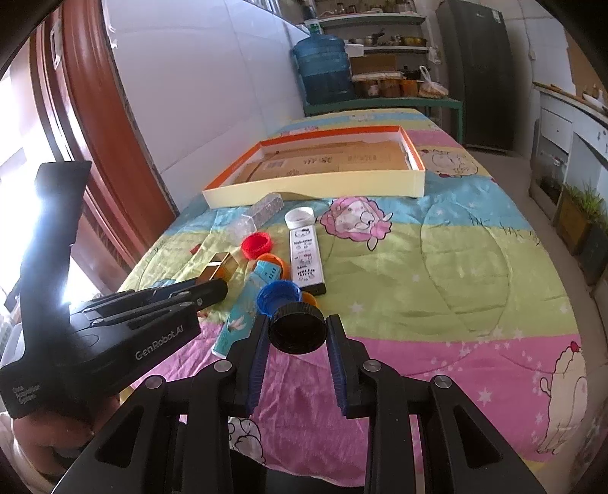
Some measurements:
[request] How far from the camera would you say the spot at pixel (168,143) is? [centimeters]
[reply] 33.2 centimeters.
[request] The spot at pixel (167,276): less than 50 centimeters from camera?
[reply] Yes.
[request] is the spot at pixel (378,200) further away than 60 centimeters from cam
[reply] No.
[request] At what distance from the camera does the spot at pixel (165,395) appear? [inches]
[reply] 2.4 inches.
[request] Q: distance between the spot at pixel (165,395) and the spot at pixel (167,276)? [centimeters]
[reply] 21.1 centimeters.
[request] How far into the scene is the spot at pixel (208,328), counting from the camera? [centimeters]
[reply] 17.6 centimeters.
